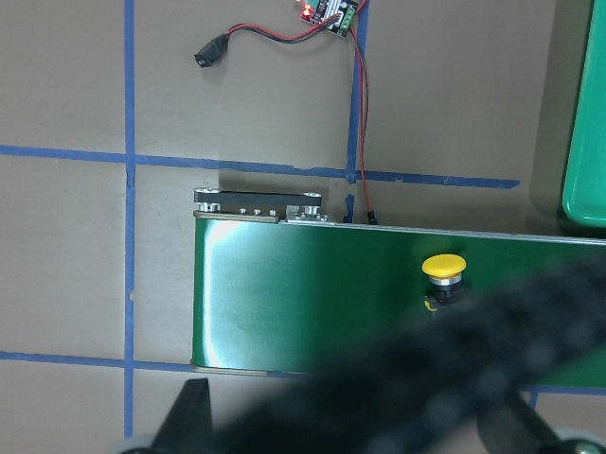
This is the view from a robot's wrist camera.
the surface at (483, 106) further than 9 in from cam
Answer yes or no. yes
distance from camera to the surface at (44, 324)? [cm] The camera is 50.7 cm from the surface at (44, 324).
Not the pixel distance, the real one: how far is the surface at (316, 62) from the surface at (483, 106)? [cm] 18.4 cm or so.
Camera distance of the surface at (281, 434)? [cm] 20.1 cm, roughly.
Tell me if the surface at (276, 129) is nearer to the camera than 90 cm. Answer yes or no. yes
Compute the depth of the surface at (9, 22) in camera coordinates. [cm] It's 45.3 cm away.
